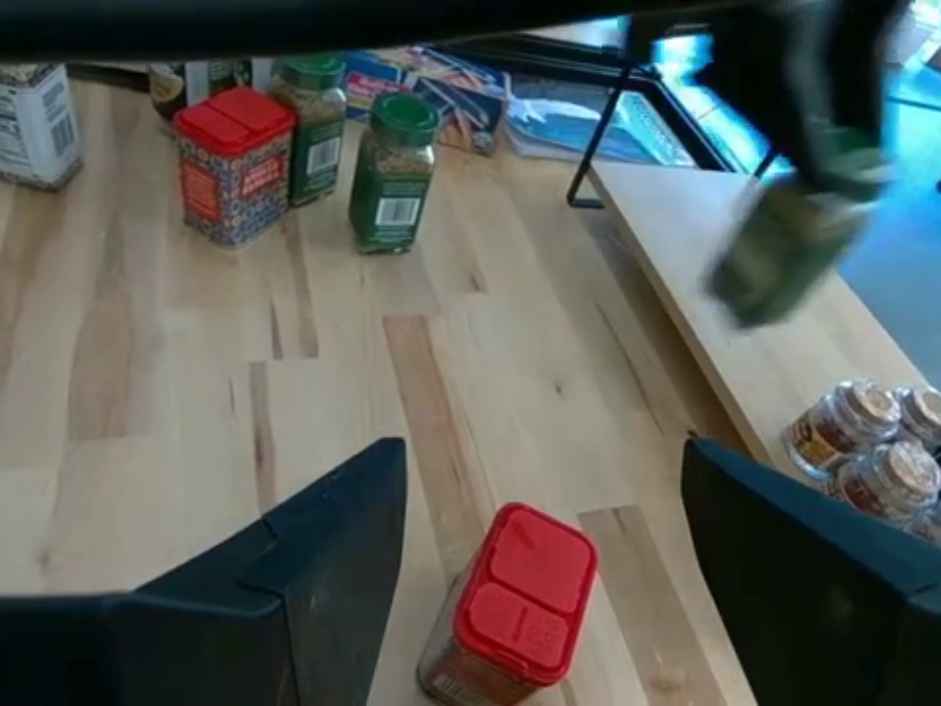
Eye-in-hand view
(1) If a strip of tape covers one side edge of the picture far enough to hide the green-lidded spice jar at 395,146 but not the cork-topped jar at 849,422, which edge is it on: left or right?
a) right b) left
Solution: b
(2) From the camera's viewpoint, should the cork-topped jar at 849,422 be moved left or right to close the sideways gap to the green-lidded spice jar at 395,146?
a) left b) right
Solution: a
